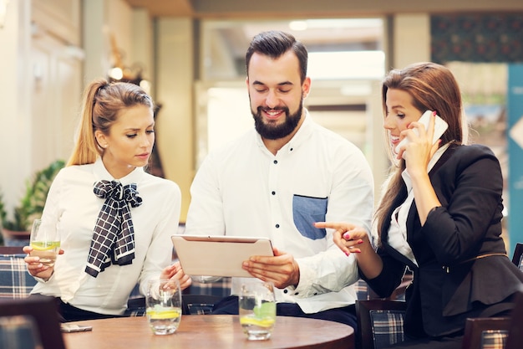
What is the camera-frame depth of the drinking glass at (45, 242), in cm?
237.9
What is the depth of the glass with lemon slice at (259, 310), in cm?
192.4
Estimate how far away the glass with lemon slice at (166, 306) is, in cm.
204.1
